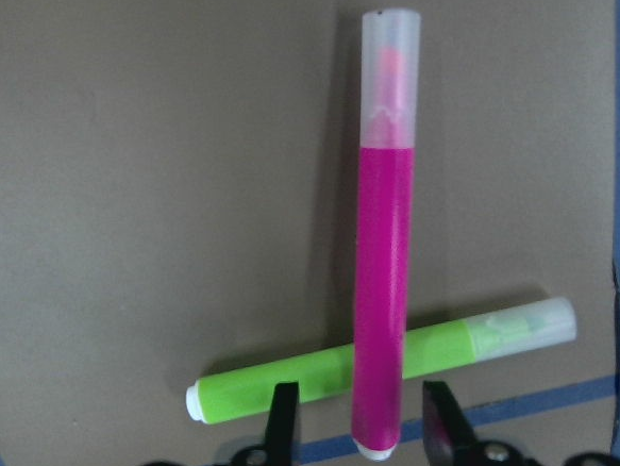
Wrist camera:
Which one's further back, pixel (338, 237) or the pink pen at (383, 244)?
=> Pixel (338, 237)
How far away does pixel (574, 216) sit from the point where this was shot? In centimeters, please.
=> Around 16.3 cm
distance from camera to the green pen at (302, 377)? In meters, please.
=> Around 0.166 m
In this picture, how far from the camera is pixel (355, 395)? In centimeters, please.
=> Around 15.5 cm
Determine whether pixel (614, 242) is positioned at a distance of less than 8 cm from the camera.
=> Nope
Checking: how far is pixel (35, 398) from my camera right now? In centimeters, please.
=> Around 17.8 cm
